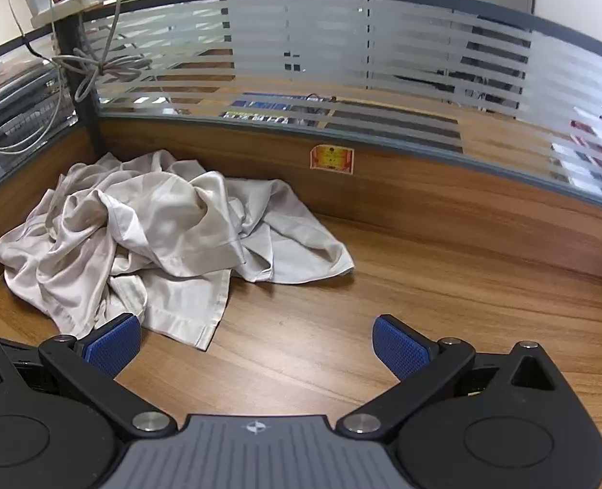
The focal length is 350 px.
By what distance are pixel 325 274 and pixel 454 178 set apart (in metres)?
0.24

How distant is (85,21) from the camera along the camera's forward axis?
1.482 feet

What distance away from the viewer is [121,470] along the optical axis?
0.04m

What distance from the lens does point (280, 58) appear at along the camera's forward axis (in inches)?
18.33

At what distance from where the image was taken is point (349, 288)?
1.569 ft

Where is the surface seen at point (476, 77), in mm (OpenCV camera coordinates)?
(236, -213, 394)

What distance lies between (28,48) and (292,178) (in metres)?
0.53

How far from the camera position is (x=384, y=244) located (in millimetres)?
544

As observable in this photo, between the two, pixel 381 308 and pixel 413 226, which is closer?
pixel 381 308

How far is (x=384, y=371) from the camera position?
0.39 m

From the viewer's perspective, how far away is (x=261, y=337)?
419 mm

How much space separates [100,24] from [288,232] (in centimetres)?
48.2

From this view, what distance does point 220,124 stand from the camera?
21.97 inches

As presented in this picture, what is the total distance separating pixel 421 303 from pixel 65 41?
73.1cm

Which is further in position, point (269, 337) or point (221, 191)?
point (221, 191)

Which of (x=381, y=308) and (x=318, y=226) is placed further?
(x=318, y=226)

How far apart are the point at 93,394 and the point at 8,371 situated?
0.91 inches

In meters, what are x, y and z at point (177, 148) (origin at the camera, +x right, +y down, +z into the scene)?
(-0.226, -0.178, 0.620)

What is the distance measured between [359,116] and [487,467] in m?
0.50

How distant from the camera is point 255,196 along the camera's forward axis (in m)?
0.54

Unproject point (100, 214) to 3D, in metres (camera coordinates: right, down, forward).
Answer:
(-0.296, -0.044, 0.472)
